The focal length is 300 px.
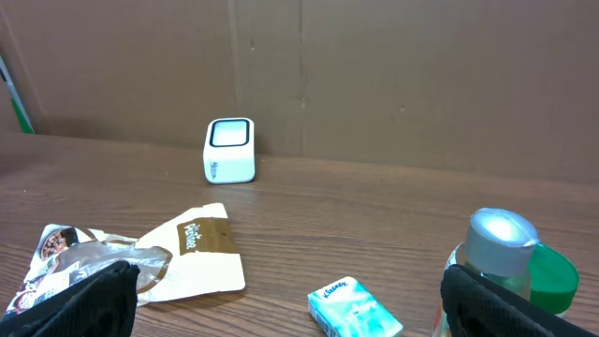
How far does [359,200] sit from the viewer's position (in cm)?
48.7

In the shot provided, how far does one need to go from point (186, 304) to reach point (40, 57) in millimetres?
819

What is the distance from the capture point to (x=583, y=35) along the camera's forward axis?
1.454 feet

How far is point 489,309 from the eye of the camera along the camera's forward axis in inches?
2.86

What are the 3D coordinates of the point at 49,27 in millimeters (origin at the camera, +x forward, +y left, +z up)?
(717, 590, 332)

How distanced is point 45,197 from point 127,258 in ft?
1.067

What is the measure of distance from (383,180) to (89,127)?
2.552 feet

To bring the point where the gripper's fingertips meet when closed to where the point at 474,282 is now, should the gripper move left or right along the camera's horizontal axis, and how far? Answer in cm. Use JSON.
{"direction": "right", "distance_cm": 4.7}

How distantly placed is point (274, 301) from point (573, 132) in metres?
0.551

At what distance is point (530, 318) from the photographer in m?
0.062

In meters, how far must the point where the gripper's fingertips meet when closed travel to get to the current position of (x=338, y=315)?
0.198

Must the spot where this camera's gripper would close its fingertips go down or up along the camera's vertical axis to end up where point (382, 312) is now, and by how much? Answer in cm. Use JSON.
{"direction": "down", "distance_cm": 9.2}

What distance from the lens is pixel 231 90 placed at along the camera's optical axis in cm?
64.5

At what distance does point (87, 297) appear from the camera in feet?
0.238

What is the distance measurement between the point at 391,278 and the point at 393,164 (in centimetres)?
31.5

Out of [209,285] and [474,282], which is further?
[209,285]

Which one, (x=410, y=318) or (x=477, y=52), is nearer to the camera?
(x=410, y=318)

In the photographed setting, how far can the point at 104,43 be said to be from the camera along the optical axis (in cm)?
69.0

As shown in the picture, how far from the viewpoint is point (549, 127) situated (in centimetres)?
50.4

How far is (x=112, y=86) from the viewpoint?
73.4 cm

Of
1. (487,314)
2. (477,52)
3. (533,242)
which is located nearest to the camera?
(487,314)

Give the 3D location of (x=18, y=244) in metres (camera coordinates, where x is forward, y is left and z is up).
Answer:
(0.404, 0.374, -0.104)

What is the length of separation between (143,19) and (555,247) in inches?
31.88

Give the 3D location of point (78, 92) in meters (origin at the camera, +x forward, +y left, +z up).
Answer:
(0.776, 0.564, 0.193)

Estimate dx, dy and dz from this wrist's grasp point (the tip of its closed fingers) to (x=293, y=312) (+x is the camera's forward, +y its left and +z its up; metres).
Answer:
(0.205, 0.003, -0.109)

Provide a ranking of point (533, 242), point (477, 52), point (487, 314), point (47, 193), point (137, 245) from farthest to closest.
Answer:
point (47, 193) → point (477, 52) → point (137, 245) → point (533, 242) → point (487, 314)

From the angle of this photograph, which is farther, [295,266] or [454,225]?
[454,225]
